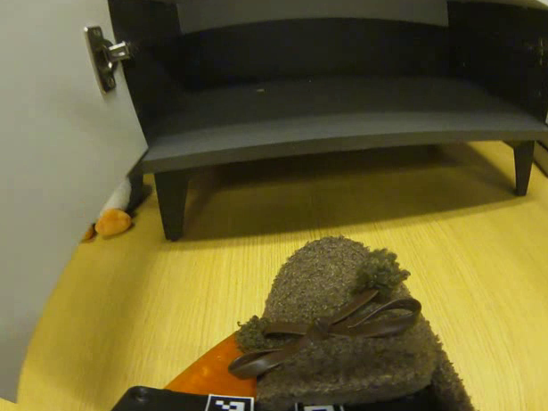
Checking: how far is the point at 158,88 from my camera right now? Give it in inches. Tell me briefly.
About 11.8 in from the camera.
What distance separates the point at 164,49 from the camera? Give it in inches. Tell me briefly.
Roughly 12.1 in.
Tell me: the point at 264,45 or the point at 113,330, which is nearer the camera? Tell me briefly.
The point at 113,330 is closer.
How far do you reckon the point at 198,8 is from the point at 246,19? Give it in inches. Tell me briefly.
Around 3.2 in.
